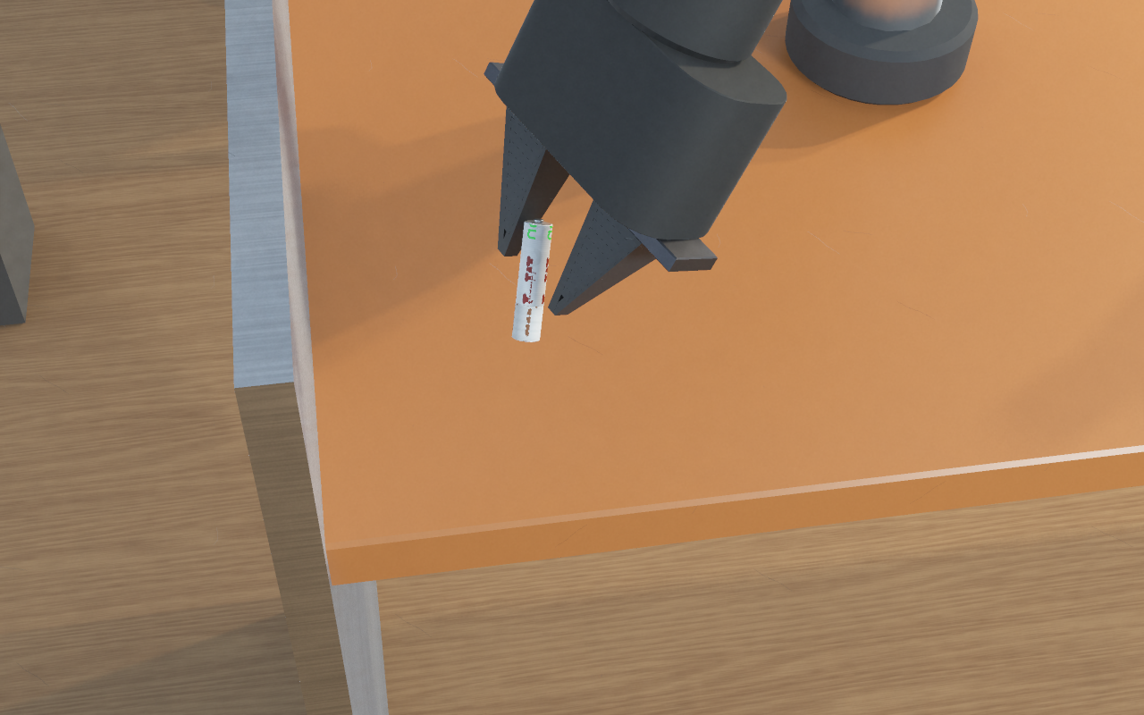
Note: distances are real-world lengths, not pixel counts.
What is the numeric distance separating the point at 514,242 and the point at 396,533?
13.3cm

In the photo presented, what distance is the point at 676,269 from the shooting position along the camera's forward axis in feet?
1.668

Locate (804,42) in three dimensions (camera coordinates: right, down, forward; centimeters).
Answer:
(12.1, -16.4, 80.1)

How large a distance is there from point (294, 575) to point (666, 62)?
25.9 cm

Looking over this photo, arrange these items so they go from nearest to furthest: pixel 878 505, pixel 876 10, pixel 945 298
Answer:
pixel 878 505
pixel 945 298
pixel 876 10

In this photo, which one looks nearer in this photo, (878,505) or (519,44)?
(519,44)

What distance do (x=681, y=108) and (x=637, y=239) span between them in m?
0.052

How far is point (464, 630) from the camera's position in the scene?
1.542m

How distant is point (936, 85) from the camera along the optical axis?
0.798m

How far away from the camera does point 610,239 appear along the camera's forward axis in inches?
20.74

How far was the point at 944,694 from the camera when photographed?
59.31 inches

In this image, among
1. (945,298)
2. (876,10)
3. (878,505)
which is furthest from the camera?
(876,10)

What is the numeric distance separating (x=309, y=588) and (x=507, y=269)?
7.25 inches

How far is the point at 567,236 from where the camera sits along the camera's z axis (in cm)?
73.5

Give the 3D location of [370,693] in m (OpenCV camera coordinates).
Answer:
(-0.130, 0.216, 0.989)

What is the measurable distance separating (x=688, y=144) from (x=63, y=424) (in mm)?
1361

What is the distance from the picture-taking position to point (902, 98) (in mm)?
796

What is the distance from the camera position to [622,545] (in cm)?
64.9

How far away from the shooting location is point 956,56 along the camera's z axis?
31.19 inches

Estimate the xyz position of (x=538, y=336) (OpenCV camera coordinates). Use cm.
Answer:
(-1.2, -0.8, 57.1)

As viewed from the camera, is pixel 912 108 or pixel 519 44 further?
pixel 912 108

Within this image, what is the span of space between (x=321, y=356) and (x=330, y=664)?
0.134m

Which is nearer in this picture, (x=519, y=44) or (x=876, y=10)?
(x=519, y=44)
